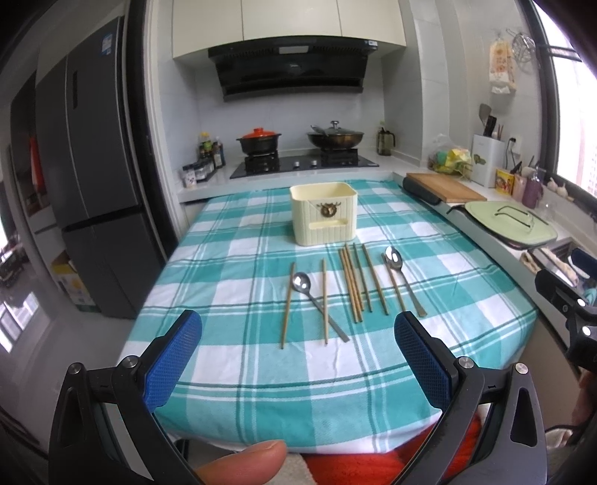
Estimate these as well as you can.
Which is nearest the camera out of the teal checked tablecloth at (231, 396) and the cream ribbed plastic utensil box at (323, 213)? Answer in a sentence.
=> The teal checked tablecloth sits closer.
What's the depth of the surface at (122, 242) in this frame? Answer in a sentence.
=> It's 38.6 inches away.
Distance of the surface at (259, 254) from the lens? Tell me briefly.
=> About 22.2 inches.
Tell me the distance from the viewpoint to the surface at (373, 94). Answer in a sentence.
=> Its depth is about 49.6 inches.
